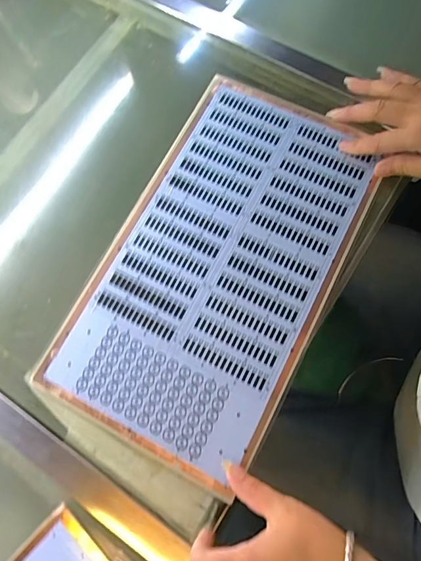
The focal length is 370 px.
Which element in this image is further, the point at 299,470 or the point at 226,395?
the point at 299,470

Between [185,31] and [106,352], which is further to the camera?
[185,31]

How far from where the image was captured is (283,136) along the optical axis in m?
0.42

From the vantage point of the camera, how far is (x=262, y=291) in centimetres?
37.6

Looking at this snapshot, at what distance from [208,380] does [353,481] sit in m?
0.24

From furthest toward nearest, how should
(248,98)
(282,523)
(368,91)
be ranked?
(248,98), (368,91), (282,523)

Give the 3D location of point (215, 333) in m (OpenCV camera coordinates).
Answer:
(0.005, 0.051, 0.369)

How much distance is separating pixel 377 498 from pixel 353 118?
0.43 m

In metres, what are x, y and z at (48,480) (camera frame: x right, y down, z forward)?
(-0.147, 0.181, 0.347)

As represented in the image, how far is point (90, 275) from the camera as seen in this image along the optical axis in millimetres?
393

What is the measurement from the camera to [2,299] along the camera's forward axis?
395 mm

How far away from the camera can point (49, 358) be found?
0.38 meters

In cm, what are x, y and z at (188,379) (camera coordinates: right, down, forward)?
(-2.1, 9.5, 36.0)

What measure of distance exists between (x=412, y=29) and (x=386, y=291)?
44.4 centimetres

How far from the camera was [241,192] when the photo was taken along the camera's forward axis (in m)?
0.41

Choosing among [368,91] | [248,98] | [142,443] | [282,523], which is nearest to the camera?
[282,523]

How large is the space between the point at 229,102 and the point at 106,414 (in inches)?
14.20

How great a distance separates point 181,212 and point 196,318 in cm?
11.7

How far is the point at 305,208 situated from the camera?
0.40 metres

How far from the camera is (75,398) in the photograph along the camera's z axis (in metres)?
0.36

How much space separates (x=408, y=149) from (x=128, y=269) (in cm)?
30.6

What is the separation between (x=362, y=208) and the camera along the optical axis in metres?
0.40
